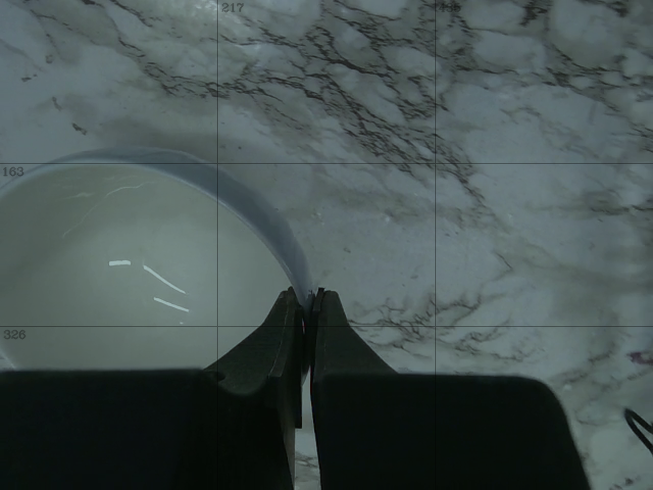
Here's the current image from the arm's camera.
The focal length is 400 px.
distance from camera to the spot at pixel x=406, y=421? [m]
0.031 metres
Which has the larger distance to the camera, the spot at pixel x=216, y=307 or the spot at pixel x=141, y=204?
the spot at pixel x=216, y=307
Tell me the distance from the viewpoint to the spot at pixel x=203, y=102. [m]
0.176 metres
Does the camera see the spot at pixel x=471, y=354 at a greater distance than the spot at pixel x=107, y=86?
yes
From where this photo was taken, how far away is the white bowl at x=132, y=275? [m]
0.169 metres
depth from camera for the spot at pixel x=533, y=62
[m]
0.177 metres
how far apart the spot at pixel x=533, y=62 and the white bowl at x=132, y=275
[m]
0.199 metres
